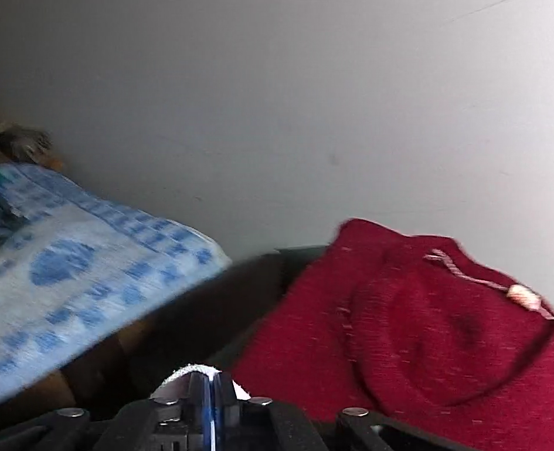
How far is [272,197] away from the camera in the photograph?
1.534 feet

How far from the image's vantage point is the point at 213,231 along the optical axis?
54.8 cm

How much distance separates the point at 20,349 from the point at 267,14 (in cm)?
36.9

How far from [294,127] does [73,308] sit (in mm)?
267

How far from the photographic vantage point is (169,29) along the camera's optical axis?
0.442 m

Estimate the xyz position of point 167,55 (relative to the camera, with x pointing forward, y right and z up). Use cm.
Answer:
(46.3, -11.9, 19.7)

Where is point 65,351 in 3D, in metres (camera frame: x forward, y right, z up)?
(0.334, -0.181, -0.107)

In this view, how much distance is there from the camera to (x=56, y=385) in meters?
0.453

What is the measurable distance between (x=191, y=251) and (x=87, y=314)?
129 mm

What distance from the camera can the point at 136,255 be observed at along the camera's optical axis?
0.430 meters

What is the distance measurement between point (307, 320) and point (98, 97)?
19.12 inches

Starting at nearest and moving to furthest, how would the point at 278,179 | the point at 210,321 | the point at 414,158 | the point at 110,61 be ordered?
the point at 414,158
the point at 278,179
the point at 110,61
the point at 210,321

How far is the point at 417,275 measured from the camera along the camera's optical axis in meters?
0.285

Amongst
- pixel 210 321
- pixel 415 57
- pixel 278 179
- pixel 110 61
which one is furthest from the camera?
pixel 210 321

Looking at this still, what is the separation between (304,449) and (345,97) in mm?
336

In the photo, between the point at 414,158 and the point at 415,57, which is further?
the point at 414,158

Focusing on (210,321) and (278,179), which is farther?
(210,321)

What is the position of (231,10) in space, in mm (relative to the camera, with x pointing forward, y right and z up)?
(388, -37, 210)

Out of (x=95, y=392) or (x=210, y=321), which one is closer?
(x=95, y=392)

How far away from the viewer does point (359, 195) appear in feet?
1.314

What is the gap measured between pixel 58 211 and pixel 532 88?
539mm

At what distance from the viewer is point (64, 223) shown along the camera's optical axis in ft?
1.573

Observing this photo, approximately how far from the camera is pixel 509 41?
0.259 m
